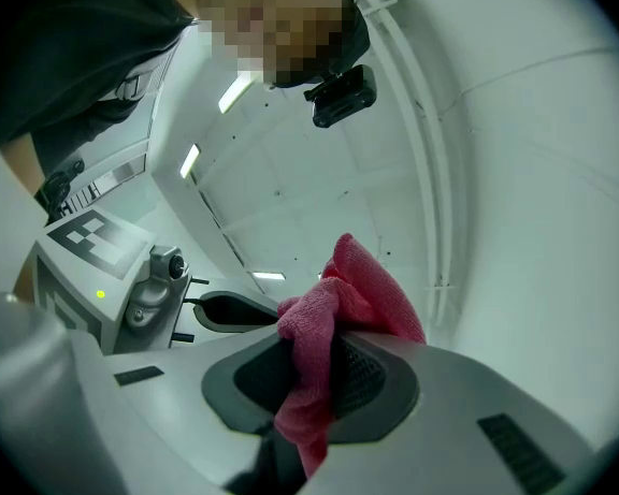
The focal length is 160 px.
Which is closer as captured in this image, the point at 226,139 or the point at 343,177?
the point at 343,177

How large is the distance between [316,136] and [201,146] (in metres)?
2.930

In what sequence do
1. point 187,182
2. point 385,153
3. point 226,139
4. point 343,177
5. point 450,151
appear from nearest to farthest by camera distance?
point 450,151
point 385,153
point 343,177
point 226,139
point 187,182

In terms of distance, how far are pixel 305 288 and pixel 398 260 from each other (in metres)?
2.412

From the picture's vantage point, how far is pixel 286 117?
1930mm

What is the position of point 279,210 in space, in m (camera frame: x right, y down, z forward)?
(-0.558, -0.688, 3.001)

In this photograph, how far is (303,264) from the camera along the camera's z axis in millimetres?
3671

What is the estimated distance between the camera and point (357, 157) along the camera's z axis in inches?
73.25

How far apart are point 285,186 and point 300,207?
17.73 inches

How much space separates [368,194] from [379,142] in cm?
69.6

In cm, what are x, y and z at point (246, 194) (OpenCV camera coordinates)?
(-132.7, -110.6, 322.3)

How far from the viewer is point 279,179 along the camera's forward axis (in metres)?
2.630

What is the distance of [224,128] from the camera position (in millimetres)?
2539

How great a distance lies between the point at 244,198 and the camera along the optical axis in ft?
10.853

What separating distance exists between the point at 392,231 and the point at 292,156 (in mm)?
1866

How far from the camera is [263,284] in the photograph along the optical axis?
5160 millimetres

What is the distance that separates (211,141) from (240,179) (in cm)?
116.5

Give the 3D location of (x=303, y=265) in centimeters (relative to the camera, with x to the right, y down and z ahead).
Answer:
(-13.5, 41.9, 369.8)

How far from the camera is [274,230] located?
3433 millimetres

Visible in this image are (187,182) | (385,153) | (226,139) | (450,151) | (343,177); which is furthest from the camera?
(187,182)

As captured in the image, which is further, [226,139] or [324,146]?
[226,139]

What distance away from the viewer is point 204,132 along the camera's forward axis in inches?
106.24

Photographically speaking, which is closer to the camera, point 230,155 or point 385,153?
point 385,153
